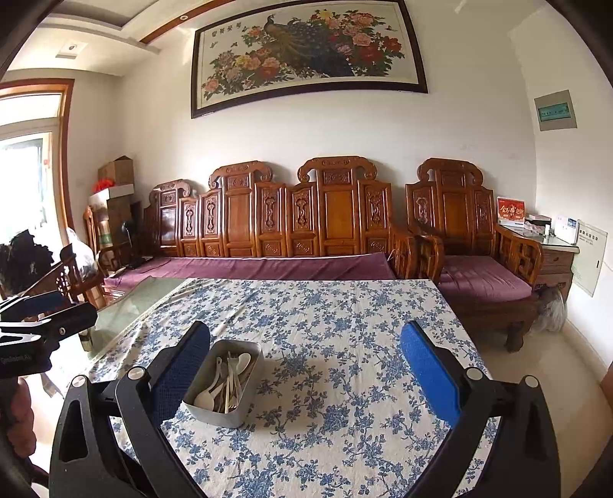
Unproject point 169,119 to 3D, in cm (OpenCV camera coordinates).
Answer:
(-119.3, -122.9, 156.1)

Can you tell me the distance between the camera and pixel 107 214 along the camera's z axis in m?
1.488

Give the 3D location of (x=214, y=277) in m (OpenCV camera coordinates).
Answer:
(-0.531, 0.111, 1.315)

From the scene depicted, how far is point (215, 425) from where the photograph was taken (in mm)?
338

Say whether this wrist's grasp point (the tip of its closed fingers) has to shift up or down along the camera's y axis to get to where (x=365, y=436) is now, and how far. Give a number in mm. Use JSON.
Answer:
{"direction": "down", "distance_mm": 269}

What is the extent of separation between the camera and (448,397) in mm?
62

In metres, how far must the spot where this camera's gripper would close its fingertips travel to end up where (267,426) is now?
0.352

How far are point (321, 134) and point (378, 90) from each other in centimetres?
53.4

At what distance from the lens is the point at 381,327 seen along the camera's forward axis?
61.0 cm

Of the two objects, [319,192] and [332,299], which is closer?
[332,299]

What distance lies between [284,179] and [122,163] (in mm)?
1655

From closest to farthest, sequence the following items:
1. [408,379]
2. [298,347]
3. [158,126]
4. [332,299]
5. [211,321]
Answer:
[408,379]
[298,347]
[211,321]
[332,299]
[158,126]

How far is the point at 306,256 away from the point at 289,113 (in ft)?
3.326

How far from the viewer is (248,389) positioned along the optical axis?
1.293 feet

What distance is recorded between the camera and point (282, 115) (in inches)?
56.81

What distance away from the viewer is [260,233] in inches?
63.53

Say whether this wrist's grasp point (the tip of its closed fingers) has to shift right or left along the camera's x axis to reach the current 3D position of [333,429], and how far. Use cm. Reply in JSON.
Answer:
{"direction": "right", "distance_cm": 4.9}

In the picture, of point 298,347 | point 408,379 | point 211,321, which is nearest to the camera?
point 408,379

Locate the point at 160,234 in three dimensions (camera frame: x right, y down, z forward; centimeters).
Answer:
(-128.5, -21.4, 181.3)

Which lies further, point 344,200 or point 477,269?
point 344,200

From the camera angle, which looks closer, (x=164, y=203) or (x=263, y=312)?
(x=263, y=312)

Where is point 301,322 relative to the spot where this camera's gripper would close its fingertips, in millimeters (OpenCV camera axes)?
(-11, 149, 539)

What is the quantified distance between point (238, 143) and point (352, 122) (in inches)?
32.92

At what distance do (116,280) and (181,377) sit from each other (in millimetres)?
1816

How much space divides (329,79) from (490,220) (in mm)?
1493

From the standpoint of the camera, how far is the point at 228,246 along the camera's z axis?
5.488ft

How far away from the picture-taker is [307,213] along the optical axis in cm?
154.1
